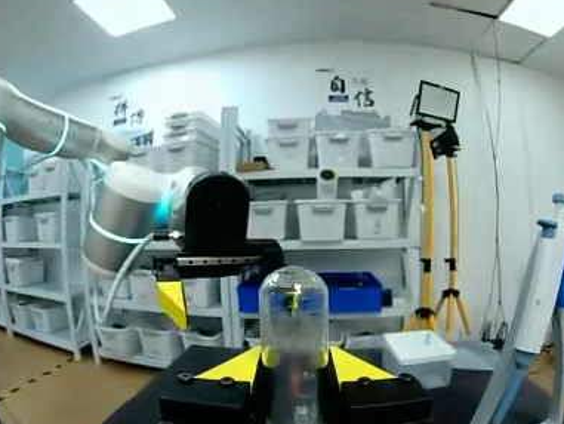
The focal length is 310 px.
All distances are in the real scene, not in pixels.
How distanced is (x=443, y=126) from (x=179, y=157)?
5.359 feet

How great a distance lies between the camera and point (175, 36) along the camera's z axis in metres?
2.23

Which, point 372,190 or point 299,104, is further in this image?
point 299,104

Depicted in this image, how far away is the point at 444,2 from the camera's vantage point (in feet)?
5.44

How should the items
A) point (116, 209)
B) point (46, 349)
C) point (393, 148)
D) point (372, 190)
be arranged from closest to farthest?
point (116, 209) < point (372, 190) < point (393, 148) < point (46, 349)

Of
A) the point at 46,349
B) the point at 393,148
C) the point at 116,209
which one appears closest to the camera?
the point at 116,209

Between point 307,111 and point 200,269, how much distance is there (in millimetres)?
2244

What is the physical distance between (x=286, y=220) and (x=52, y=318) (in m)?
2.35

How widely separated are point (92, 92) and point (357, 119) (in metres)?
2.66

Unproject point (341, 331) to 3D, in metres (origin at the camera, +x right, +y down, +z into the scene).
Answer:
(0.404, 0.816, 2.013)

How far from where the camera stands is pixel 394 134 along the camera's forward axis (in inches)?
68.39

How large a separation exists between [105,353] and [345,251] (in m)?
2.02

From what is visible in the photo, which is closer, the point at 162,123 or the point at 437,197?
the point at 437,197

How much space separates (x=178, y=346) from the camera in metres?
1.97

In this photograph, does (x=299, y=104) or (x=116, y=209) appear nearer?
(x=116, y=209)

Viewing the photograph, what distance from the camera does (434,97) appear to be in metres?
1.50

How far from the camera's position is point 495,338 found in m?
2.01

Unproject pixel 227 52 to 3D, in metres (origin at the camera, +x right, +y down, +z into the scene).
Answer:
(-0.496, -1.421, 2.502)

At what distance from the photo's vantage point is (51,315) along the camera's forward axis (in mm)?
2174

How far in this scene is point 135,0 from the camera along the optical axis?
1.64m

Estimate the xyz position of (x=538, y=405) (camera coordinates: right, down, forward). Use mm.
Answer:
(381, 280, 277)

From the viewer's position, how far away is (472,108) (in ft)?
7.19

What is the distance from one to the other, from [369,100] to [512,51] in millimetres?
1577
